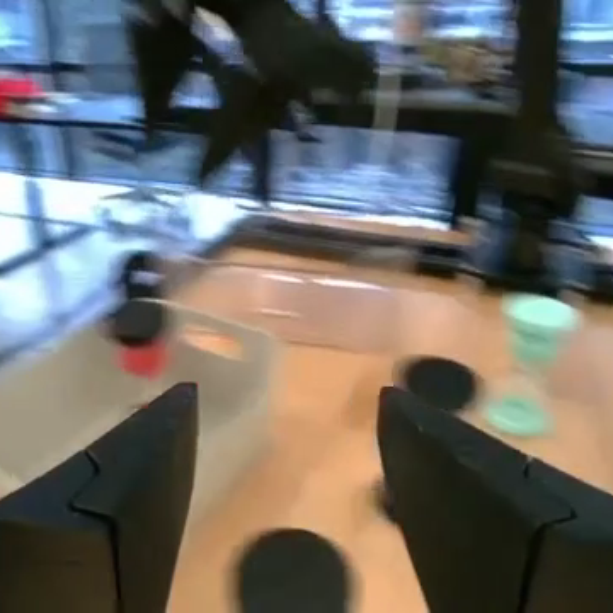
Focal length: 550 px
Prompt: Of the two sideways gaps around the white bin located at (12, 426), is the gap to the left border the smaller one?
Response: yes

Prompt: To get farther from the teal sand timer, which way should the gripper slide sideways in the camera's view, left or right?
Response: left

